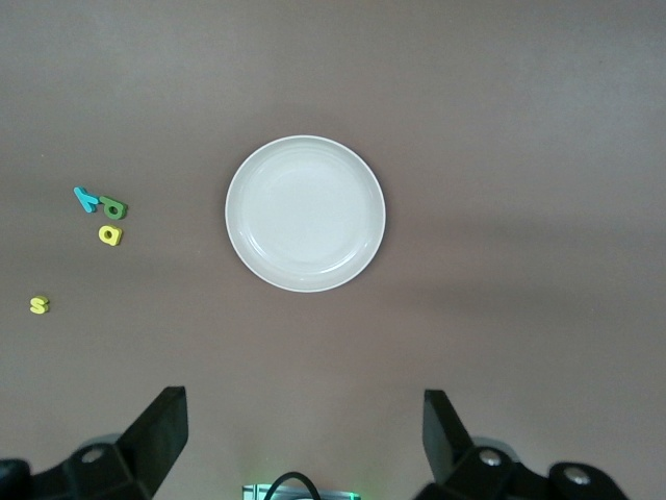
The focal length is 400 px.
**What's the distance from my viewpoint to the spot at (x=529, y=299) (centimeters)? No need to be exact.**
It's roughly 55 cm from the lens.

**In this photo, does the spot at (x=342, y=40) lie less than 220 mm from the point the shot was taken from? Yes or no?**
No.

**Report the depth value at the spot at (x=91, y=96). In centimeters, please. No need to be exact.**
Approximately 49 cm.

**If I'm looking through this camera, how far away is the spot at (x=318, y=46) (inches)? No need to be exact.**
It's 18 in away.

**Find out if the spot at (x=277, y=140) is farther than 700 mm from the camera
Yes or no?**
No.

